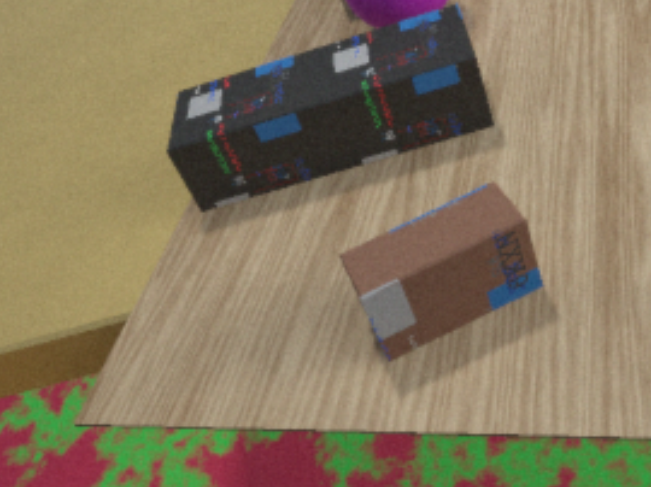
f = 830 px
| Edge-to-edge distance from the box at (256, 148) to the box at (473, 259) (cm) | 6.9 |
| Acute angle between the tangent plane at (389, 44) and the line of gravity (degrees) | 90 |
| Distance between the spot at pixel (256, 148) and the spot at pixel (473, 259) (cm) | 12.1 |
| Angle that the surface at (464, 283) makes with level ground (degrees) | 90 |
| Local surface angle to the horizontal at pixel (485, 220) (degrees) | 1 |
